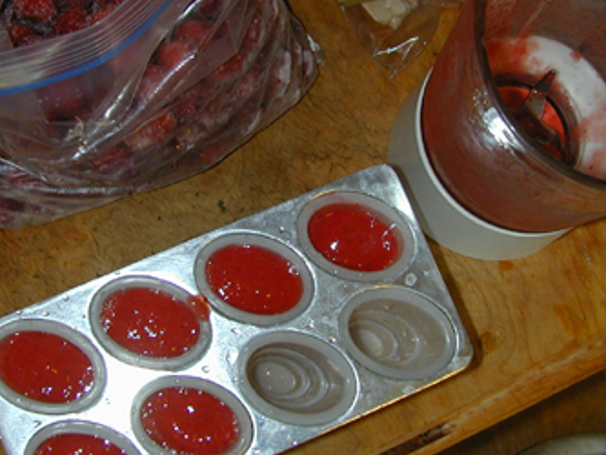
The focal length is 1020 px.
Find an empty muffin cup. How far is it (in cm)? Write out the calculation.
Pixel: (297, 377)
Endpoints: (239, 361), (355, 397)
Apparent size = sqrt((355 - 239)**2 + (397 - 361)**2) = 121 px
Physical size ~ 7.2 cm
Depth = focal length * physical size / apparent size = 1020 * 7.2 / 121 = 60.7 cm
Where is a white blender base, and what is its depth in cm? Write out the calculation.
Pixel: (444, 204)
Endpoints: (392, 130), (505, 259)
Apparent size = sqrt((505 - 392)**2 + (259 - 130)**2) = 171 px
Physical size ~ 10.4 cm
Depth = focal length * physical size / apparent size = 1020 * 10.4 / 171 = 62.0 cm
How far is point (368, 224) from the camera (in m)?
0.61
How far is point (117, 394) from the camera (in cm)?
57.0
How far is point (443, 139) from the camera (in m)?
0.59
